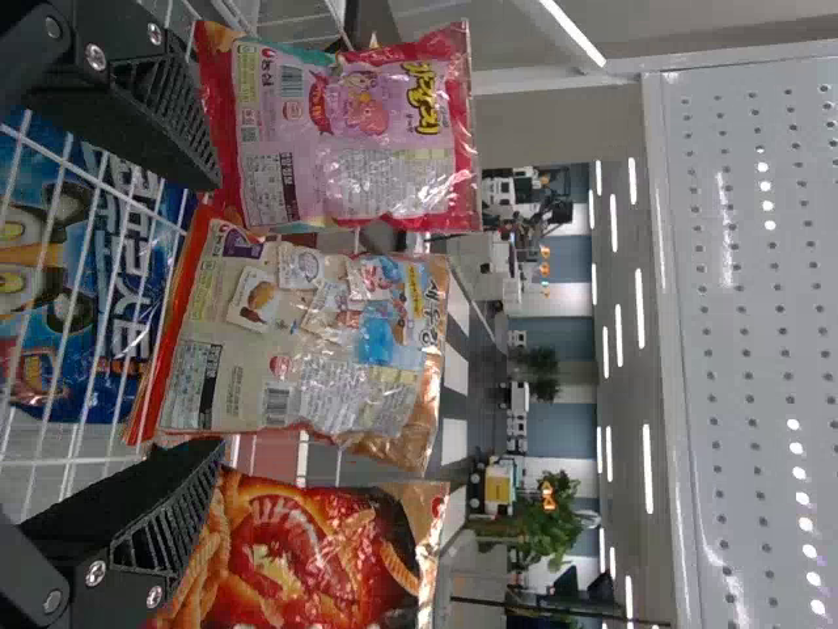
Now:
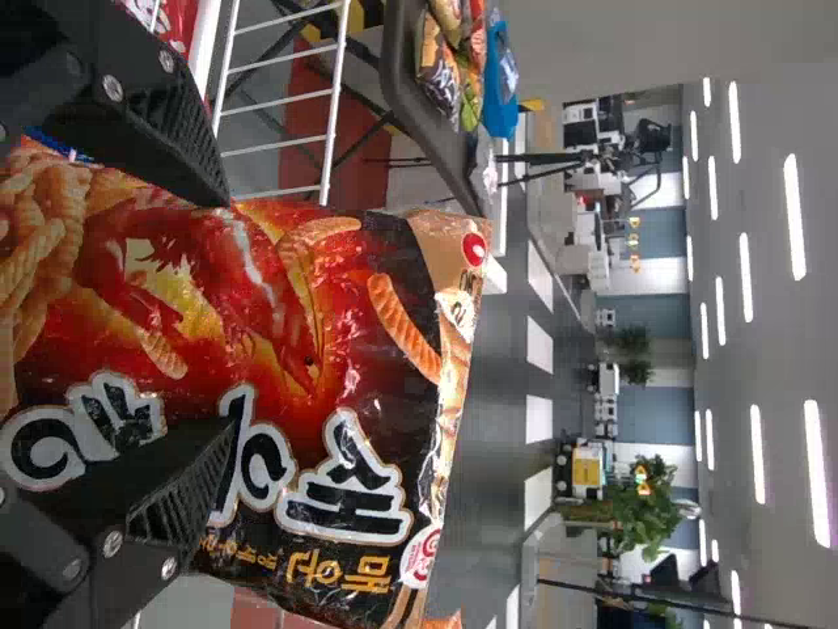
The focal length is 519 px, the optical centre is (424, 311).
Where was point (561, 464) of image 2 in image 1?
[474, 482]
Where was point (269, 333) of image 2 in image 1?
[329, 592]
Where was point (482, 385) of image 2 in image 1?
hidden
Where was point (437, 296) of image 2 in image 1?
[413, 554]
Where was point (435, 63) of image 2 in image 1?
hidden
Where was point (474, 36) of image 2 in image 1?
hidden
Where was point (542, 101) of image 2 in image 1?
hidden
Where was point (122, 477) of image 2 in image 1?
on the gripper
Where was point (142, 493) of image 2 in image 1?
on the gripper
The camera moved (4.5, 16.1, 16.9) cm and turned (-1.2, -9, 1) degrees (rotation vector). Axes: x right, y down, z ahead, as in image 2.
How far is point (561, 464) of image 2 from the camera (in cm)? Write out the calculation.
Match in image 1: (474, 482)
Lens distortion: small
Without the rotation = (474, 482) rotated by (1.2, 9, -1) degrees = (561, 473)
Parallax in y = 473 - 464 = 9 px, too small to triangulate
Depth by eye ~ 665.9 cm
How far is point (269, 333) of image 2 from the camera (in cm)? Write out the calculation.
Match in image 1: (329, 592)
Lens distortion: small
Without the rotation = (329, 592) rotated by (1.2, 9, -1) degrees = (417, 575)
Parallax in y = 575 - 333 = 242 px
Pixels from centre = 575 - 311 = 264 px
Depth = (focal length * move down - pixels from centre * move ahead) / parallax = (519 * 16.1 - 264 * 16.9) / 242 = (8355.9 - 4461.6) / 242 = 3894.3 / 242 = 16.1 cm
